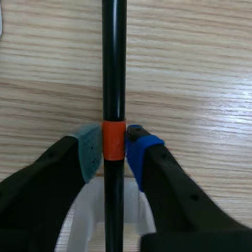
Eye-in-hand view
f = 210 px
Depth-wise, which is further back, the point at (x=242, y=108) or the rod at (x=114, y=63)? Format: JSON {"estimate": "point at (x=242, y=108)"}
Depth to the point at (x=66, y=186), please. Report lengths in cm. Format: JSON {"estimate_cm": 8.9}
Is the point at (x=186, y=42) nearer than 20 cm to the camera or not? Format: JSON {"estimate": true}
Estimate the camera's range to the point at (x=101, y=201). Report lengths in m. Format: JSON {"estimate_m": 0.144}
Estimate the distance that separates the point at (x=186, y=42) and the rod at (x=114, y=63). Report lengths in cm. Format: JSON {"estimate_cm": 5.0}
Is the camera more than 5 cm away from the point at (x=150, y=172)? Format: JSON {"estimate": true}
